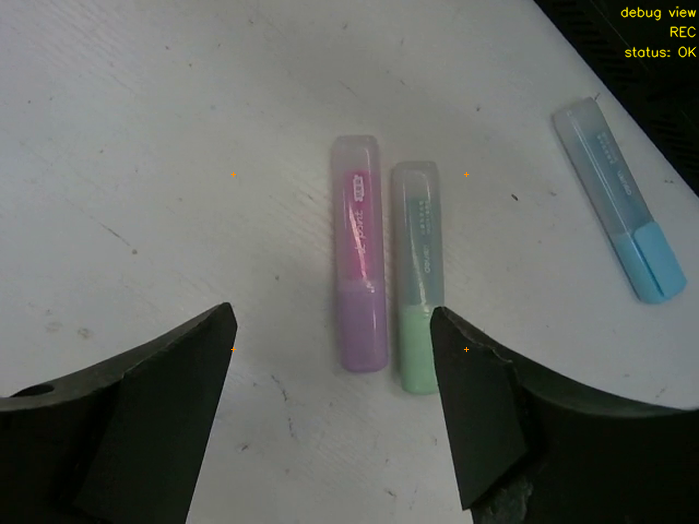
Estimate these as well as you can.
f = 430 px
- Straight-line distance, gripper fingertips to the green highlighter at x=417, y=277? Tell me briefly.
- Roughly 81 mm.
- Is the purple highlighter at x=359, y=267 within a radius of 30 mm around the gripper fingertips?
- nope
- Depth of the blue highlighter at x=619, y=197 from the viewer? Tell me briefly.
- That's 224 mm.
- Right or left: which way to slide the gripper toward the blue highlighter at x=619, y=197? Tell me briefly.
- Right, no doubt.
